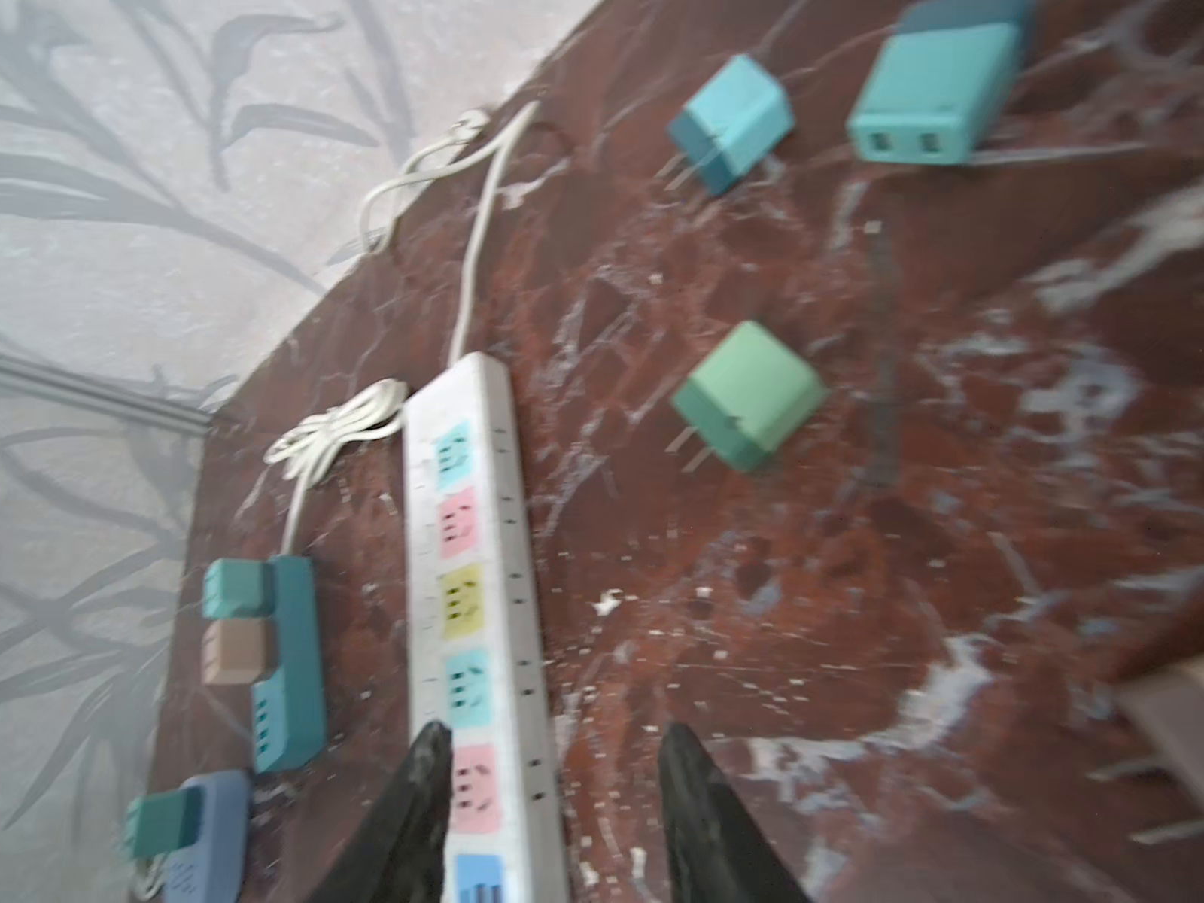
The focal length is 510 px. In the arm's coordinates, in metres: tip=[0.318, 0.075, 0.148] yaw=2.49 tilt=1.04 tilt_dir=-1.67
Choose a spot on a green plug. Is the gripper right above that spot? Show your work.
Green plug: at (755, 390)
Spot straight below the gripper: (789, 699)
Gap right in the picture ≈ 0.013 m, after correcting for the viewing angle (in raw pixels, the point is left of the landing spot)
Gap up in the picture ≈ 0.108 m
Picture right, in the arm's axes = (cos(yaw), sin(yaw)) = (cos(2.49), sin(2.49)) = (-0.795, 0.606)
Picture up, in the arm's axes = (-sin(yaw), cos(yaw)) = (-0.606, -0.795)
Move = gap right × picture right + gap up × picture up = 0.013 × (-0.795, 0.606) + 0.108 × (-0.606, -0.795) = (-0.076, -0.078) m
Goal = tip + move = (0.318, 0.075) + (-0.076, -0.078) = (0.242, -0.003) m
Length of the move = √((-0.076)² + (-0.078)²) = 0.109 m
Lined up (within 0.02 m)? 0.109 ≥ 0.02, so no
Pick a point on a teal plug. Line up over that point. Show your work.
Teal plug: at (945, 70)
Spot straight below the gripper: (789, 699)
Gap right in the picture ≈ 0.096 m
Gap up in the picture ≈ 0.200 m
Picture right, in the arm's axes = (cos(yaw), sin(yaw)) = (cos(2.49), sin(2.49)) = (-0.795, 0.606)
Picture up, in the arm's axes = (-sin(yaw), cos(yaw)) = (-0.606, -0.795)
Move = gap right × picture right + gap up × picture up = 0.096 × (-0.795, 0.606) + 0.200 × (-0.606, -0.795) = (-0.198, -0.101) m
Goal = tip + move = (0.318, 0.075) + (-0.198, -0.101) = (0.120, -0.026) m
Length of the move = √((-0.198)² + (-0.101)²) = 0.222 m
Lined up before moving (within 0.02 m)? 0.222 ≥ 0.02, so no
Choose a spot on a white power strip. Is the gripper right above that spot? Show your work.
White power strip: at (478, 685)
Spot straight below the gripper: (789, 699)
Gap right in the picture ≈ -0.142 m
Gap up in the picture ≈ 0.003 m
Picture right, in the arm's axes = (cos(yaw), sin(yaw)) = (cos(2.49), sin(2.49)) = (-0.795, 0.606)
Picture up, in the arm's axes = (-sin(yaw), cos(yaw)) = (-0.606, -0.795)
Move = gap right × picture right + gap up × picture up = -0.142 × (-0.795, 0.606) + 0.003 × (-0.606, -0.795) = (0.111, -0.088) m
Goal = tip + move = (0.318, 0.075) + (0.111, -0.088) = (0.429, -0.013) m
Length of the move = √(0.111² + (-0.088)²) = 0.142 m
Lined up (within 0.02 m)? 0.142 ≥ 0.02, so no
